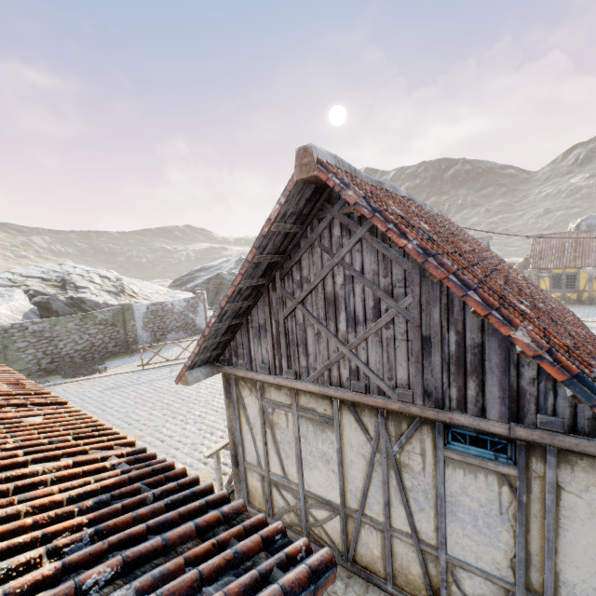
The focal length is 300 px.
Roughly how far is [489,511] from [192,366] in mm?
4527

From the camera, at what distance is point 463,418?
317 centimetres

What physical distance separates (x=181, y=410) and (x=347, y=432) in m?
8.23

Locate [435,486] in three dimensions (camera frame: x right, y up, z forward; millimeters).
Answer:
(1731, -2377, 3756)

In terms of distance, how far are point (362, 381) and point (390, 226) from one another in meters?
2.07

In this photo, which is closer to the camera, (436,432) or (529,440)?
(529,440)

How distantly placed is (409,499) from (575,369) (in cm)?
289

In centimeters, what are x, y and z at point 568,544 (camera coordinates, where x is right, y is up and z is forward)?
(276, -251, 304)

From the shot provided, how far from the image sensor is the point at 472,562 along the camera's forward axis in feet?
11.9

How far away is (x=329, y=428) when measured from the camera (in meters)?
4.59

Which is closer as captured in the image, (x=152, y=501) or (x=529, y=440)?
(x=152, y=501)

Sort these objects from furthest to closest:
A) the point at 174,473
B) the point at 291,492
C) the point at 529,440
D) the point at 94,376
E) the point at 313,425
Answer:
the point at 94,376 > the point at 291,492 > the point at 313,425 > the point at 529,440 > the point at 174,473

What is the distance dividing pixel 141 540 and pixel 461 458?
3366 millimetres

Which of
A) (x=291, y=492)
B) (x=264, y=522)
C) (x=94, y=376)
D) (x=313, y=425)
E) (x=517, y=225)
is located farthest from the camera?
(x=517, y=225)

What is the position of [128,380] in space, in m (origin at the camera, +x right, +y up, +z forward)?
(-8.05, -3.93, 14.20)

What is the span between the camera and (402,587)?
4.22 meters

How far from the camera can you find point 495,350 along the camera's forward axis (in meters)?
2.93

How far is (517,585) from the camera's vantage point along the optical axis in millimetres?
3334

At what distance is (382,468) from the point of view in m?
4.12

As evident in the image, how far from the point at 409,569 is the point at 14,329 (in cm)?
1942

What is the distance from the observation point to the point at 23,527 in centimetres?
172

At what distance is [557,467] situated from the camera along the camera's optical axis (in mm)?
3008
